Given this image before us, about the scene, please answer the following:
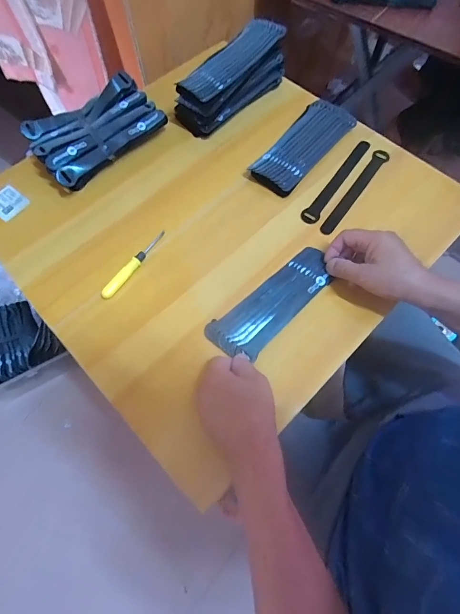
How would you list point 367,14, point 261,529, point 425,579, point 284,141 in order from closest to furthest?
point 425,579 < point 261,529 < point 284,141 < point 367,14

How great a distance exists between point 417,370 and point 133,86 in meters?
0.653

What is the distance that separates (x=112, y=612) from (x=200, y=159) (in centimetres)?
104.1

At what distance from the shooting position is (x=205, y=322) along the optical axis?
0.445 m

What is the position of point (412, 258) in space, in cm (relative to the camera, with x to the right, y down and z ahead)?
(21.3, -5.6, 39.2)

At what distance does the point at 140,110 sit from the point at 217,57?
0.158 metres

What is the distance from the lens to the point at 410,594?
22.6cm

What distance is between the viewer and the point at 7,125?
129.1 centimetres

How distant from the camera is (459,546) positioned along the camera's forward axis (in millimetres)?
216

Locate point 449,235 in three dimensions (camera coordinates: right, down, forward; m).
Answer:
(0.359, -0.117, 0.551)

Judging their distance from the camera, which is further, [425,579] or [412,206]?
[412,206]

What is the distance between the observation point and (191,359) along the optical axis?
0.424 metres

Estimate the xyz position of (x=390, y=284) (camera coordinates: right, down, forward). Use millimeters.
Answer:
(186, -26, 391)

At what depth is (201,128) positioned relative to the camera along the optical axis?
56.9 centimetres

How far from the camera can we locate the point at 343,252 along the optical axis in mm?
462

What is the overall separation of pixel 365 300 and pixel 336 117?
1.087ft

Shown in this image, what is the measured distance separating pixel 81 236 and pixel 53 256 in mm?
50

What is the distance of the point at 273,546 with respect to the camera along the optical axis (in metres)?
0.286

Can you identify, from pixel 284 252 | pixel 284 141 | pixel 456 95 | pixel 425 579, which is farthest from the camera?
pixel 456 95

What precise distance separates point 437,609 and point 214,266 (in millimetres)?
400

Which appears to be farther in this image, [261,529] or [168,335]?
[168,335]

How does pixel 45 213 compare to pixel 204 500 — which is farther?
pixel 45 213

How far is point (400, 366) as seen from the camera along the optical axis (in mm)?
552
